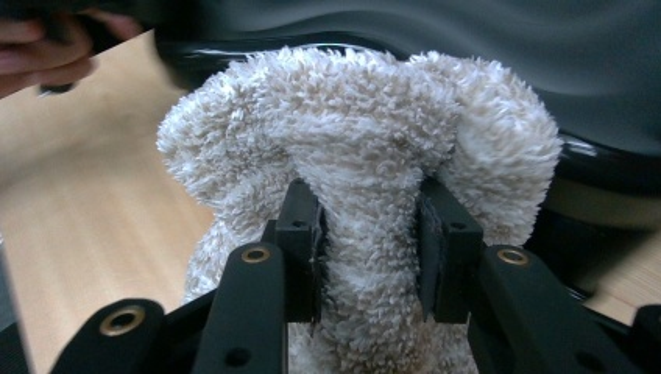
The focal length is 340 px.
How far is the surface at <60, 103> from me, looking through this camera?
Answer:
Depth: 355 millimetres.
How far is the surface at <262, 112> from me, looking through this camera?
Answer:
Depth: 93 millimetres.
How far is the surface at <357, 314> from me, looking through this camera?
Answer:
Depth: 87 millimetres.
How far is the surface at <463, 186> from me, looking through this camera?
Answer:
Depth: 97 millimetres.
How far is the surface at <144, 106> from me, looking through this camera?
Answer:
Depth: 332 millimetres.
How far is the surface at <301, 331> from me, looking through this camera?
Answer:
Depth: 88 millimetres.
